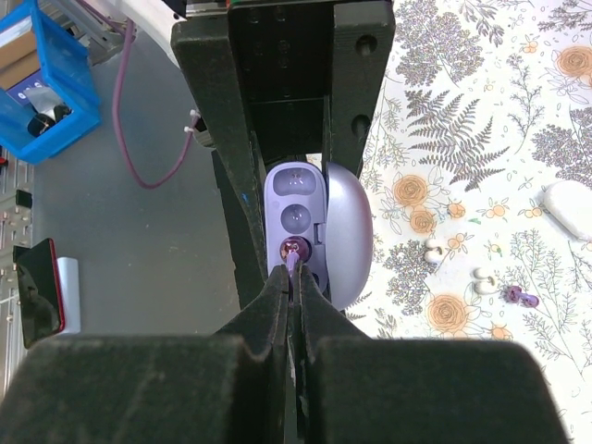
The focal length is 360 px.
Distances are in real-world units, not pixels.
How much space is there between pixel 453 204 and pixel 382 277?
117 mm

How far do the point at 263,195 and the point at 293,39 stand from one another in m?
0.067

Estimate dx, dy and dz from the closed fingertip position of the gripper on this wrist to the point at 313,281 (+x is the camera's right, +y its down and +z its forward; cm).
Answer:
(0.7, -0.1, -2.8)

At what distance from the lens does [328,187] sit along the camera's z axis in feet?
0.460

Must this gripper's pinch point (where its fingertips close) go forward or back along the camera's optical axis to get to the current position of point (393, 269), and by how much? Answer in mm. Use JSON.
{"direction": "forward", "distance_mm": 272}

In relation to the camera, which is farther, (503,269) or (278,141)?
(503,269)

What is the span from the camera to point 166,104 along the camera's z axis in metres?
0.609

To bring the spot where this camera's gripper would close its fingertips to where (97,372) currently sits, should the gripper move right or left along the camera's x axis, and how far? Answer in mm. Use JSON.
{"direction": "left", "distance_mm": 16}

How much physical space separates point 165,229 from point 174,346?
0.543 m

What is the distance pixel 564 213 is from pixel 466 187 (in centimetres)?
9.8

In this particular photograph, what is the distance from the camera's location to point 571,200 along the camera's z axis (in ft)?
1.178

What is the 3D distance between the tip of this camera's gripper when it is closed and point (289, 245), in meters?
0.013

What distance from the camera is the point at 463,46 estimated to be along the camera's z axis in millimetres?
462

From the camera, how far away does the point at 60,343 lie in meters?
0.034

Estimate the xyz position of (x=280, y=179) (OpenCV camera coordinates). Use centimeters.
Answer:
(-0.7, -2.0, 15.9)

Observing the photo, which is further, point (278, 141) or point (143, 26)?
point (143, 26)

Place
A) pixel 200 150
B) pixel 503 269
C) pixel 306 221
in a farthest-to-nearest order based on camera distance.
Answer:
pixel 200 150 → pixel 503 269 → pixel 306 221

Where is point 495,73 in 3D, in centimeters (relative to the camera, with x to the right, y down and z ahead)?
(24.3, -18.7, 44.0)

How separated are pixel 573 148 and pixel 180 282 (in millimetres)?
509

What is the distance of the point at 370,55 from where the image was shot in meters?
0.133

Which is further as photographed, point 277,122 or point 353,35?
point 277,122

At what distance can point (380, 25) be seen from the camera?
12.5cm

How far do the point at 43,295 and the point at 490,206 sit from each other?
2.080 ft

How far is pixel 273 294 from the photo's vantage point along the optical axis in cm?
10.7

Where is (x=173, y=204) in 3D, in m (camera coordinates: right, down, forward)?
(-0.187, -0.032, 0.551)

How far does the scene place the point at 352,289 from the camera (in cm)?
14.3

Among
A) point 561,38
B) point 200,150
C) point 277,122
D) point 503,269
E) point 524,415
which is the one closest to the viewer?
point 524,415
